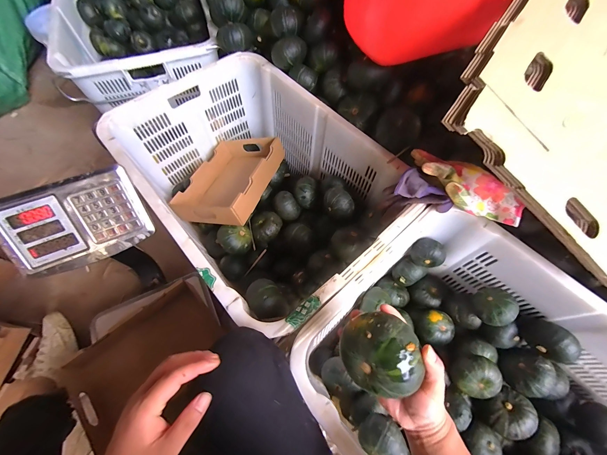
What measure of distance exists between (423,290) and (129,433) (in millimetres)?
631

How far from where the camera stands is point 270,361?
0.35 m

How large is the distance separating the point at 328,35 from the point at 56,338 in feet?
3.28

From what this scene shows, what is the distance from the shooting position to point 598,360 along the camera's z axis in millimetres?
500

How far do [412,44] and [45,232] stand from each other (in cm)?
77.4

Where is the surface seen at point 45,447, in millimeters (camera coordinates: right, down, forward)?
(-459, 391, 469)

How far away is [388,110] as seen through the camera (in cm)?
57.9

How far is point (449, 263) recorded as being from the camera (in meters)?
0.63

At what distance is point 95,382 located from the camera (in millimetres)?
635

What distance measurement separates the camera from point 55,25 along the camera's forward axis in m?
0.79

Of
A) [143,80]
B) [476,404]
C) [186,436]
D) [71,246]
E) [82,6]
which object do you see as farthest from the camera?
[82,6]

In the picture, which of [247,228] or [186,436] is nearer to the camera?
[186,436]

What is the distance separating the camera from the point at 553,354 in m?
0.50

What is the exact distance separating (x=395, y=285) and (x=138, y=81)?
93.5 cm

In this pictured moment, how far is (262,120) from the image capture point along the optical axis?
2.986 ft

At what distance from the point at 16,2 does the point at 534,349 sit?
89.07 inches

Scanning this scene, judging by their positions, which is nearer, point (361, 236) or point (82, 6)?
point (361, 236)

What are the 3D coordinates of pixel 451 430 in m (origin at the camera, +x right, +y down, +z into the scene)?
(0.165, 0.227, 0.294)

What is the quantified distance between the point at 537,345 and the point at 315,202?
1.900 feet

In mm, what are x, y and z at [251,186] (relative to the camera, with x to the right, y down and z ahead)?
(-135, -105, 686)

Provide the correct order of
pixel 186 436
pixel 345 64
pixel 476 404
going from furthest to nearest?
pixel 345 64 → pixel 476 404 → pixel 186 436

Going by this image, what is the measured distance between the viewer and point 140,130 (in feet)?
2.27

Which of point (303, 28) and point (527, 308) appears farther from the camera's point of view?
point (303, 28)
